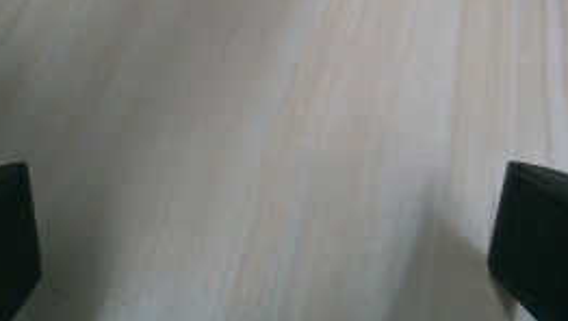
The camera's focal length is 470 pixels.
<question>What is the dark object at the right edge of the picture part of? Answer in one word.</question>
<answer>Gripper</answer>
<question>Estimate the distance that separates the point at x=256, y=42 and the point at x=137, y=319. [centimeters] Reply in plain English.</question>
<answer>approx 7.4 cm</answer>
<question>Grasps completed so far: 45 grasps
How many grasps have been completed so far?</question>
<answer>45 grasps</answer>
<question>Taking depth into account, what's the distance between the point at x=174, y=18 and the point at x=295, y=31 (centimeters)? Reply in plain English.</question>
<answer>About 3.3 cm, straight-line.</answer>
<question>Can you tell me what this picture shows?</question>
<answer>It shows a close view of a pale, streaky wood-grain surface with a dark gripper finger at each side.</answer>
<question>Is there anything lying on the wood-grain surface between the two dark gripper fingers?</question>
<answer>No, the wood-grain surface between the fingers is bare.</answer>
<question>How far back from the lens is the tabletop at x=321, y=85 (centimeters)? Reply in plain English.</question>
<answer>It's about 12.0 cm away.</answer>
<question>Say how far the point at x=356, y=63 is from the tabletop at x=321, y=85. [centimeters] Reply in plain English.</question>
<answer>I'd say 1.2 cm.</answer>
